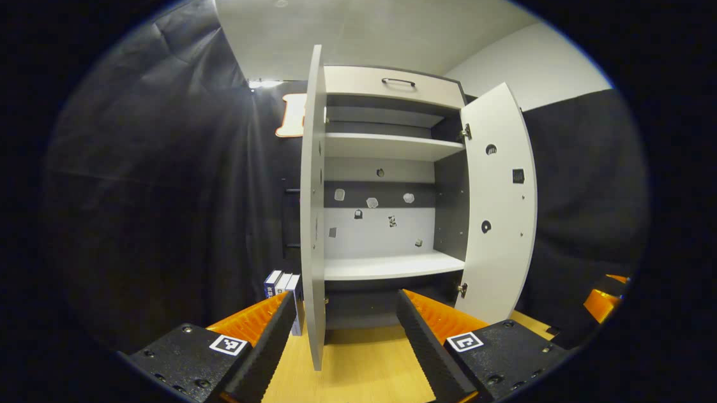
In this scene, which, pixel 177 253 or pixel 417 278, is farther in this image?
pixel 417 278

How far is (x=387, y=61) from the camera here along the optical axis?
5.468 ft

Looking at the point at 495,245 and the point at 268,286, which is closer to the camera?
the point at 495,245

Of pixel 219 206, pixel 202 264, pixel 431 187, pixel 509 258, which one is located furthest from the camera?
pixel 431 187

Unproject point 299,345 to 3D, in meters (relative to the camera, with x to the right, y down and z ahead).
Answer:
(-0.190, 0.557, 0.505)

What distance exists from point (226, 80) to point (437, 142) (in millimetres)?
832

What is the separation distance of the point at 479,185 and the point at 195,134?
2.870 feet

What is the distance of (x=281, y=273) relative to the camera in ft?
2.283

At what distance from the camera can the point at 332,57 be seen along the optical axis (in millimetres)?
1604

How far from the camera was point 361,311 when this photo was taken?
645mm

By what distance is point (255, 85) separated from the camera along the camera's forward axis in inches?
34.67

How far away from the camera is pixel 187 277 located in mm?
427

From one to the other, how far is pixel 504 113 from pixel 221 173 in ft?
3.184

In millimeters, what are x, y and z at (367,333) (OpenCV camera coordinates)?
(44, 557, 610)

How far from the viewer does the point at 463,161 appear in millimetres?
615

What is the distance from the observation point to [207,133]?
1.718ft

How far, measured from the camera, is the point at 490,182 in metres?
0.474

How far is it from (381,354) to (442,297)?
35.8cm

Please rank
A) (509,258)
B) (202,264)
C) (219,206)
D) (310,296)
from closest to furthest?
(310,296) → (509,258) → (202,264) → (219,206)

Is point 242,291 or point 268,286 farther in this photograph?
point 242,291

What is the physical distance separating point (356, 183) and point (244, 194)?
1.778 feet

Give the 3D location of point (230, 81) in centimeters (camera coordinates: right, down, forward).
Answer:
(-51.4, -57.4, 57.6)

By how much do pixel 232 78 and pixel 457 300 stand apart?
1327 mm
